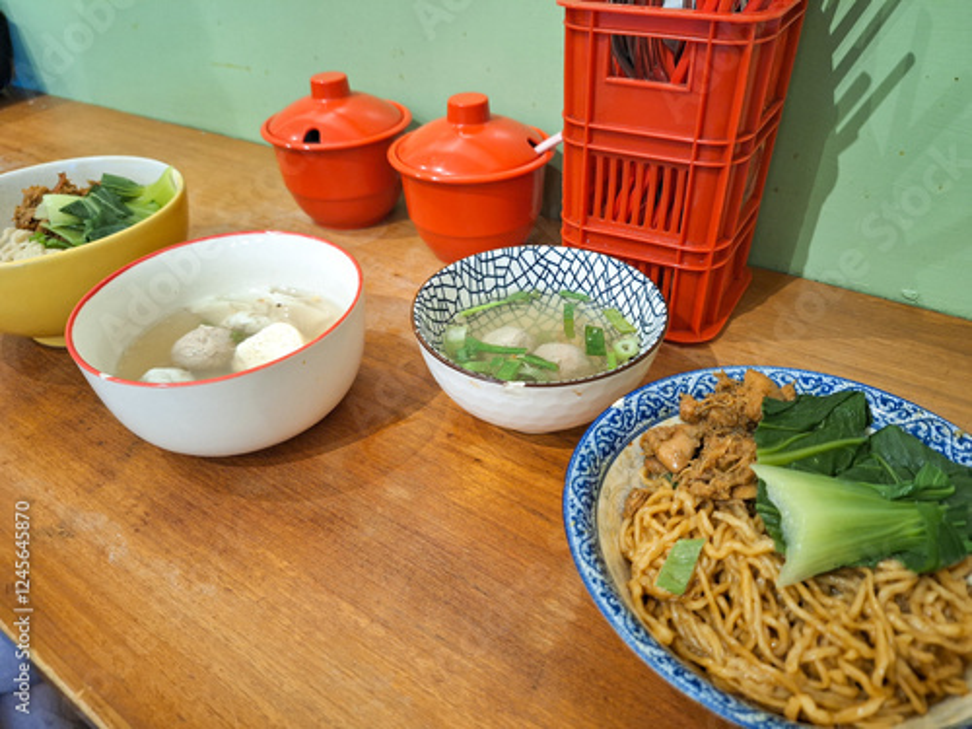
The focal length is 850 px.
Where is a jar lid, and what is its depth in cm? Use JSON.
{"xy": [469, 142], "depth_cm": 52.2}
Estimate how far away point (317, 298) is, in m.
0.472
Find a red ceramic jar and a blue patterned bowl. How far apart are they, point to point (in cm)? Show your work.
Red ceramic jar: pixel (471, 177), depth ~ 51.2 cm
Blue patterned bowl: pixel (547, 280), depth ~ 47.6 cm
Offset across the image ~ 7.9 cm
Depth offset = 51.2 - 47.6 = 3.6 cm
Distance = sqrt(offset across the image**2 + depth offset**2) = sqrt(7.9**2 + 3.6**2) = 8.7 cm
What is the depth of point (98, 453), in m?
0.439
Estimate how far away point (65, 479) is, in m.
0.425
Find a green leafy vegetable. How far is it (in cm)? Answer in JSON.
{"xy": [856, 525], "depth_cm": 31.1}
